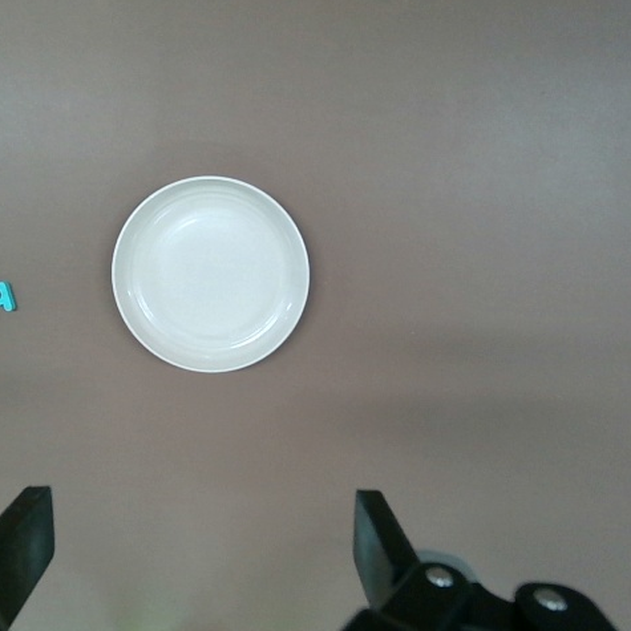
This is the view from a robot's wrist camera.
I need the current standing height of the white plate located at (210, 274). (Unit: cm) 1.6
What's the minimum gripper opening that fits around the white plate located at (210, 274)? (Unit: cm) 20.0
